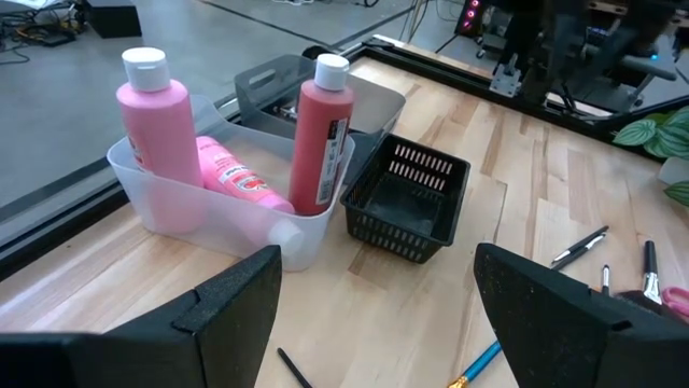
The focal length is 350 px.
Distance to the camera of the black basket at (401, 199), compared with the pink bottle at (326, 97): farther.
In the image, the sideways direction toward the pink bottle for the gripper is left.
To line up with the black basket at (401, 199), the gripper should sidestep right.
The way the pink bottle must go, vertically in the frame, to land at the black basket at (401, 199) is down.
